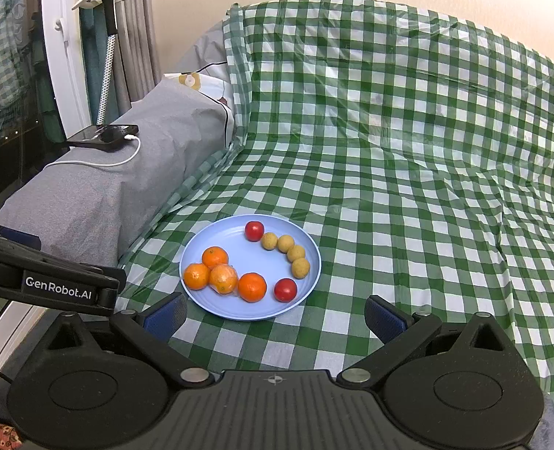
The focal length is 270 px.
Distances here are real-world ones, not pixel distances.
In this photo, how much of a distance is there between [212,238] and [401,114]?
1.846ft

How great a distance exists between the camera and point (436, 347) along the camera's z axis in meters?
0.07

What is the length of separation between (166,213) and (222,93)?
385 millimetres

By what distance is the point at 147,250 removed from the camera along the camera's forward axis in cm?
40.2

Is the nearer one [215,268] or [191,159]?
[215,268]

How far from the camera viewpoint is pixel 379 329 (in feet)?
0.36

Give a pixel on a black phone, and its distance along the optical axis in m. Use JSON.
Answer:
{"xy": [102, 136], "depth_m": 0.389}

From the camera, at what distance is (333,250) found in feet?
1.41

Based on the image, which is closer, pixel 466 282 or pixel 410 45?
pixel 466 282

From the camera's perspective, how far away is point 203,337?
1.029 feet

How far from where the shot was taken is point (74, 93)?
80.3 cm

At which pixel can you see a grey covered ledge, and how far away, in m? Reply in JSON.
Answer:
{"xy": [106, 191], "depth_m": 0.348}

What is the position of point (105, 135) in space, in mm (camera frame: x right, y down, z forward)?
(-297, -158, 393)

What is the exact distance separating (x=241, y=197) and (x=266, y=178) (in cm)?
9.3

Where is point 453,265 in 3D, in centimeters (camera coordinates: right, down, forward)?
(29.7, 6.6, 39.0)

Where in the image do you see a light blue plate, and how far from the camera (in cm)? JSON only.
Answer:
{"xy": [223, 312], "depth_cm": 33.2}

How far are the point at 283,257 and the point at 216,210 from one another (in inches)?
6.06

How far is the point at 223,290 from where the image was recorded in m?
0.34

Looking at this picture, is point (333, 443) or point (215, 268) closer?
point (333, 443)

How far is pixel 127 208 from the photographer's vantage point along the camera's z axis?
38.8cm
